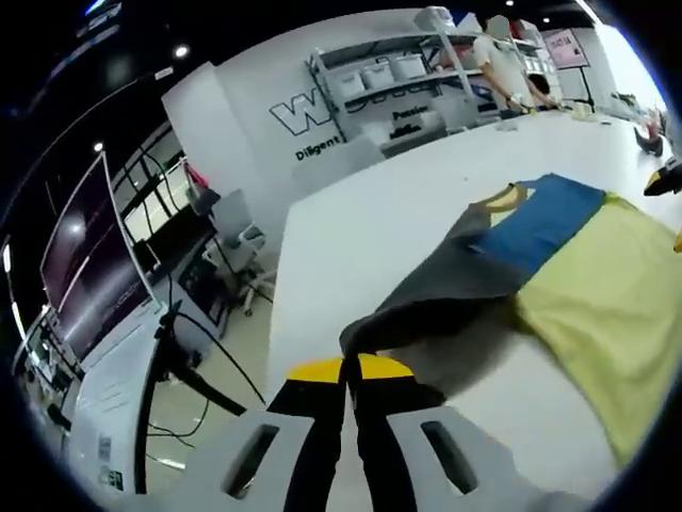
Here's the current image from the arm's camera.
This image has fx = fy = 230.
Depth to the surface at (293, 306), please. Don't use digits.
Thirty-four centimetres
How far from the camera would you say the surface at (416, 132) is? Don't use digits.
One hundred ninety centimetres
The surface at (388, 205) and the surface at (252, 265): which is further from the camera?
The surface at (252, 265)
